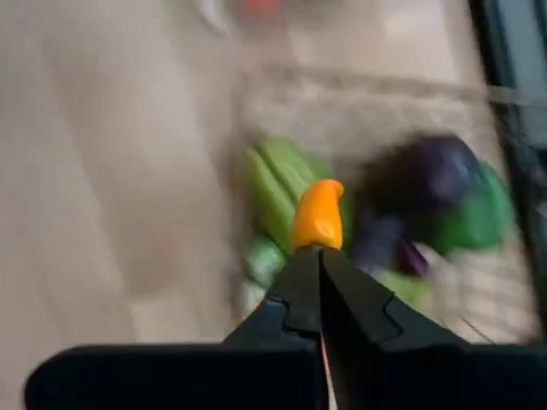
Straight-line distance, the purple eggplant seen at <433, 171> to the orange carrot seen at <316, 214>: 16.5 centimetres.
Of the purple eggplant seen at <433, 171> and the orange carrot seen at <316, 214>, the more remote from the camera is the purple eggplant.
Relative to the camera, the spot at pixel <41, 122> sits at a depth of 26.6 centimetres.
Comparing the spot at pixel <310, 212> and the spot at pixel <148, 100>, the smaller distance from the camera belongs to the spot at pixel <310, 212>.
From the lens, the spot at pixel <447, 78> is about 36.0 centimetres away.
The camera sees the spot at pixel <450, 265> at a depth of 36.9 centimetres.
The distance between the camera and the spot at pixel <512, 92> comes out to 36.4 centimetres.
